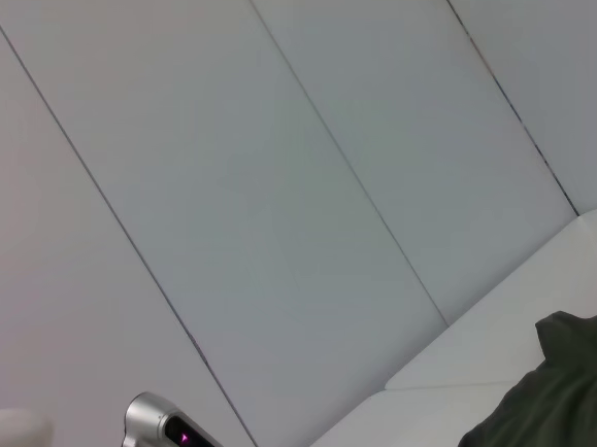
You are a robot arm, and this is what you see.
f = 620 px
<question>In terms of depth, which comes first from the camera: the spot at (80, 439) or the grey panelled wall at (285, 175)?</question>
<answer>spot at (80, 439)</answer>
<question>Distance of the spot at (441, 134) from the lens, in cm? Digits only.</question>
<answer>115.5</answer>
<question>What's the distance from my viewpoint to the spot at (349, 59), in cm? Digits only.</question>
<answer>110.1</answer>
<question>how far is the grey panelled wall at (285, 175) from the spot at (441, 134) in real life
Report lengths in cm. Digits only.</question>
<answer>33.2</answer>
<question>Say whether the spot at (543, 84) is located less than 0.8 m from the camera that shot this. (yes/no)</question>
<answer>No</answer>
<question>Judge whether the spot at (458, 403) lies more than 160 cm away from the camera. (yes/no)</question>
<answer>No</answer>
